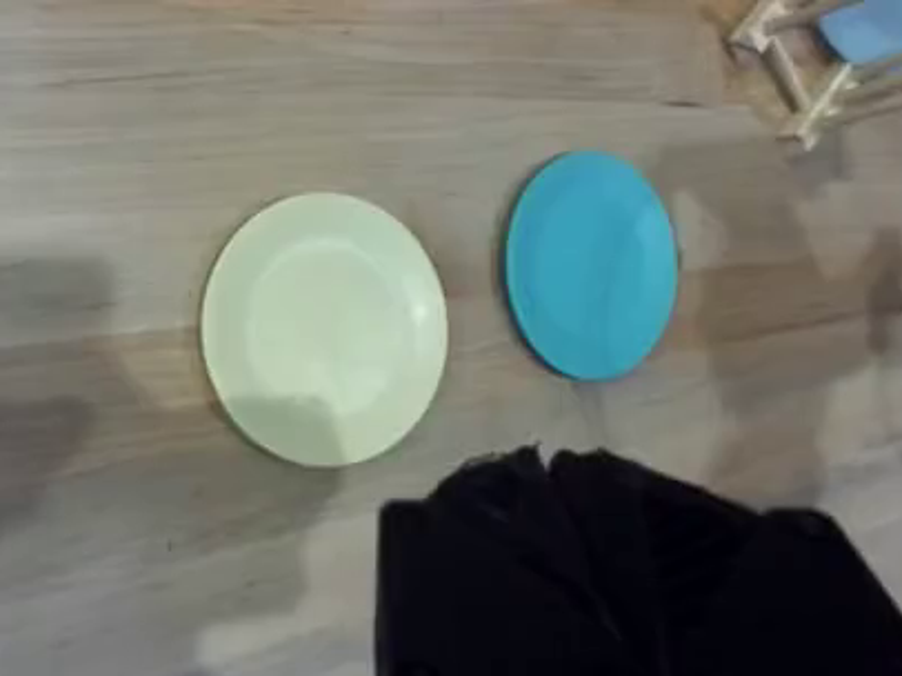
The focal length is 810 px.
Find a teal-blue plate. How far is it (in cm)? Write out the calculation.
Position in the image: (589, 263)
Edge pixels: (589, 152), (589, 381)
Size in pixels = 381 - 152 = 229 px
Real size: about 11.5 cm
Distance from the camera = focal length * real size / size in pixels = 810 * 11.5 / 229 = 40.7 cm
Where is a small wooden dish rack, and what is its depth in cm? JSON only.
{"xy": [812, 81], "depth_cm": 49.4}
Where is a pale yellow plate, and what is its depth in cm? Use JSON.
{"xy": [323, 327], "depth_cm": 34.6}
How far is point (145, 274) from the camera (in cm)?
31.2
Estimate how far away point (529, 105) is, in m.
0.398
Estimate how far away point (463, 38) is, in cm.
37.8
